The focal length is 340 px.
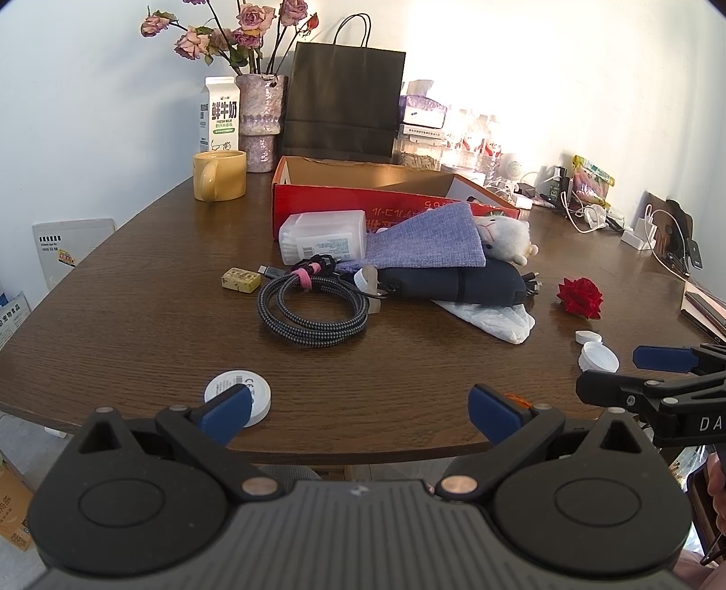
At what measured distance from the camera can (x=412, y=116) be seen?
27.01 inches

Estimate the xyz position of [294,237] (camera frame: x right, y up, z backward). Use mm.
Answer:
(-67, 56, -325)

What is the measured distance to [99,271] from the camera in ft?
0.972

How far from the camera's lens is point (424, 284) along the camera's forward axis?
0.299 metres

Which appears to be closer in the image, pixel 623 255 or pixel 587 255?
pixel 587 255

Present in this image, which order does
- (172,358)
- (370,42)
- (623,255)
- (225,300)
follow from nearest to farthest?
(172,358)
(225,300)
(623,255)
(370,42)

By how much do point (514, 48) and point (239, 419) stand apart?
1.074 meters

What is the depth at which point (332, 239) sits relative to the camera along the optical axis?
32.5 cm

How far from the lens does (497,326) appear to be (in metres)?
0.285

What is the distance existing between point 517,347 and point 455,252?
0.338 ft

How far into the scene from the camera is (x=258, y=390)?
19.0 cm

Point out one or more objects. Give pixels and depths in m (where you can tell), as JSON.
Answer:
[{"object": "open red cardboard box", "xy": [395, 204], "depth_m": 0.399}, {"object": "white round disc", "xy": [259, 394]}, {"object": "yellow mug", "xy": [219, 175], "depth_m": 0.499}, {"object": "small yellow block", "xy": [241, 279], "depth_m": 0.290}]

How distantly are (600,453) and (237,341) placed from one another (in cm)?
23.5

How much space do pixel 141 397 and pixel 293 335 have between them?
0.383ft

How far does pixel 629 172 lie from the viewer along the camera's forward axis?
916 millimetres

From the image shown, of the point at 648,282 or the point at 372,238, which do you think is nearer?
the point at 372,238

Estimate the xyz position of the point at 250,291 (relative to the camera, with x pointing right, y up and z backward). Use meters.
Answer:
(-0.101, 0.004, -0.293)

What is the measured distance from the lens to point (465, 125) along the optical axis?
2.661 ft
